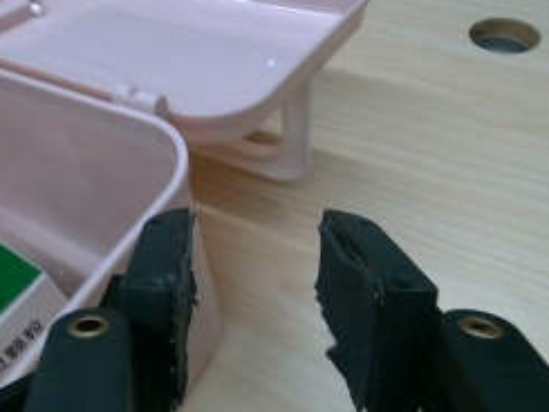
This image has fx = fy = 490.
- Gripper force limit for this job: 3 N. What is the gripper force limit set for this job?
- 3 N
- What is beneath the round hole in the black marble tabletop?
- The tabletop is not black marble; it has a light wood-grain surface, and the round hole in it looks dark inside.
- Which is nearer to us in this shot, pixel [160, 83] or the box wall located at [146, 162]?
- The box wall located at [146, 162].
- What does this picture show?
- A black two-fingered gripper is held over a light wood-grain table, beside an open pale pink plastic box with a green and white package inside.
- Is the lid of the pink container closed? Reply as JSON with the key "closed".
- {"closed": false}
